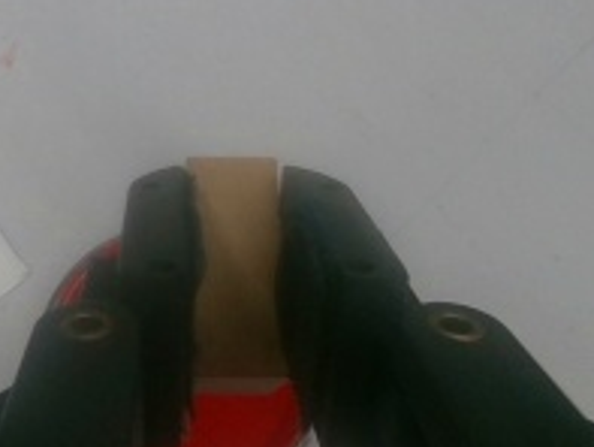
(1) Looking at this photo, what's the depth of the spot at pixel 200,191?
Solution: 10.6 cm
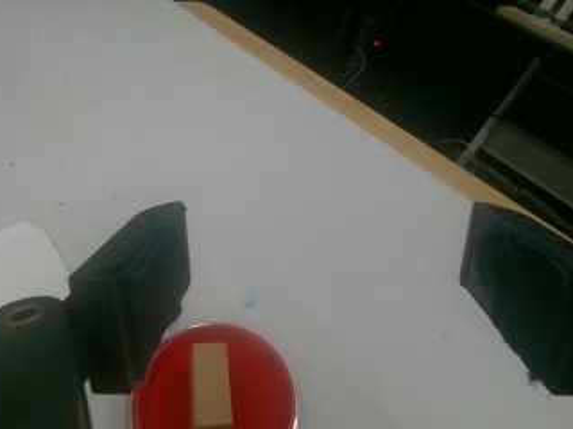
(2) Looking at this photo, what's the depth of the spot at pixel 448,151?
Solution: 171.5 cm
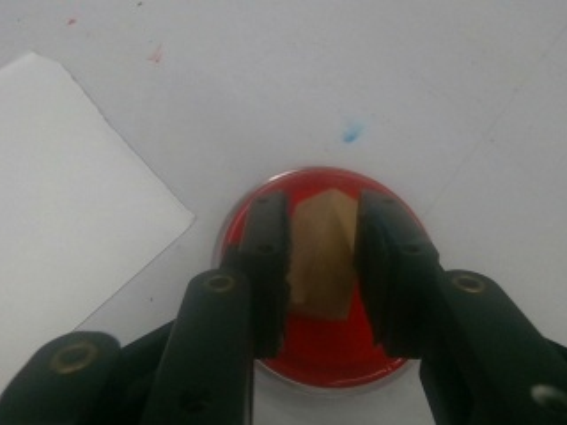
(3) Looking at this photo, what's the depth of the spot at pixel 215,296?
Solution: 6.8 cm
